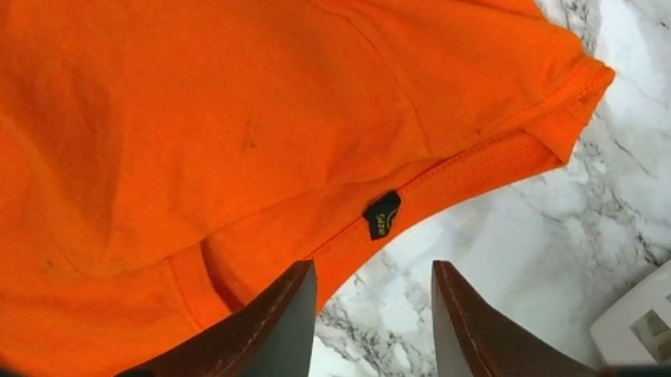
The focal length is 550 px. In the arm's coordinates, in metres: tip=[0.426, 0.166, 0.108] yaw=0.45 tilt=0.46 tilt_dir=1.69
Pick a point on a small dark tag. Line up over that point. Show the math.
Small dark tag: at (380, 213)
Where the gripper would land: (348, 169)
Error right in the image ≈ 0.012 m
Error up in the image ≈ -0.020 m
Image right, in the arm's axes = (cos(yaw), sin(yaw)) = (cos(0.45), sin(0.45)) = (0.900, 0.435)
Image up, in the arm's axes = (-sin(yaw), cos(yaw)) = (-0.435, 0.900)
Move = error right × image right + error up × image up = 0.012 × (0.900, 0.435) + (-0.020) × (-0.435, 0.900) = (0.019, -0.013) m
Goal = tip + move = (0.426, 0.166) + (0.019, -0.013) = (0.445, 0.153) m
Length of the move = √(0.019² + (-0.013)²) = 0.023 m
Lined up before moving (within 0.02 m)? 0.023 ≥ 0.02, so no
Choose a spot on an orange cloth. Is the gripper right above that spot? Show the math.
Orange cloth: at (203, 59)
Where the gripper would land: (348, 169)
Error right in the image ≈ -0.049 m
Error up in the image ≈ 0.045 m
Image right, in the arm's axes = (cos(yaw), sin(yaw)) = (cos(0.45), sin(0.45)) = (0.900, 0.435)
Image up, in the arm's axes = (-sin(yaw), cos(yaw)) = (-0.435, 0.900)
Move = error right × image right + error up × image up = -0.049 × (0.900, 0.435) + 0.045 × (-0.435, 0.900) = (-0.064, 0.019) m
Goal = tip + move = (0.426, 0.166) + (-0.064, 0.019) = (0.362, 0.185) m
Length of the move = √((-0.064)² + 0.019²) = 0.067 m
Lined up (within 0.02 m)? 0.067 ≥ 0.02, so no
